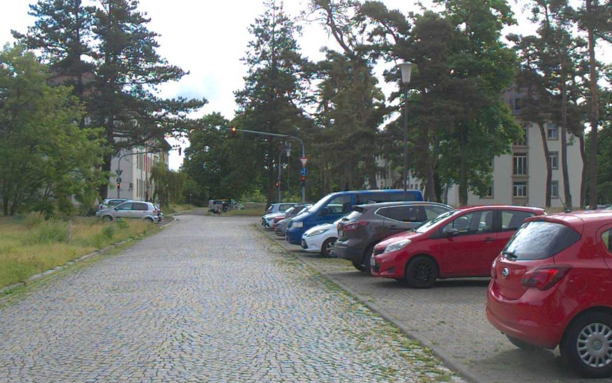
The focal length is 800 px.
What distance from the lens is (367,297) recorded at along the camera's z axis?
13549mm

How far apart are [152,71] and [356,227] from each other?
176 feet

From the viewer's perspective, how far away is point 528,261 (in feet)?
25.9

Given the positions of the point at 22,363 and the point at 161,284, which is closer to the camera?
the point at 22,363

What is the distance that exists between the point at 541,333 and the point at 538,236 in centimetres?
158

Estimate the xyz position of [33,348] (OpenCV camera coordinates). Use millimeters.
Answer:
(-2874, 1576, 8305)

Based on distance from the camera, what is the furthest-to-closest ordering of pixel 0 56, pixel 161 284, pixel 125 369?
pixel 0 56, pixel 161 284, pixel 125 369

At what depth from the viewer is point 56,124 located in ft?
147

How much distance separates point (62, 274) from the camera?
57.7 feet

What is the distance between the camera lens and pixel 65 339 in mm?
8896

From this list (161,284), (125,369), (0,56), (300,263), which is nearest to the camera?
(125,369)

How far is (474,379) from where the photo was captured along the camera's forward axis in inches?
295

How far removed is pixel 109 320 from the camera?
408 inches

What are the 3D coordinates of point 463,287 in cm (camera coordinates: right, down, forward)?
(292, 170, 1492)

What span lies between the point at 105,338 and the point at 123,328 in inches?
28.2

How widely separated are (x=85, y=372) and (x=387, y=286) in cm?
894

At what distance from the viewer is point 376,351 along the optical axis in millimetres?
8504

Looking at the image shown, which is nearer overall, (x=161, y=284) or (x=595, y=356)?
(x=595, y=356)

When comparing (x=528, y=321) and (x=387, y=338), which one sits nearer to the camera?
(x=528, y=321)

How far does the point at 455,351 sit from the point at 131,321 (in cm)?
423

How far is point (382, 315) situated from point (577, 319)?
4403 millimetres

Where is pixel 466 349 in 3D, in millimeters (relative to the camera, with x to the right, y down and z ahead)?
(1768, 1658, 8845)

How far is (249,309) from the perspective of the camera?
37.5 feet
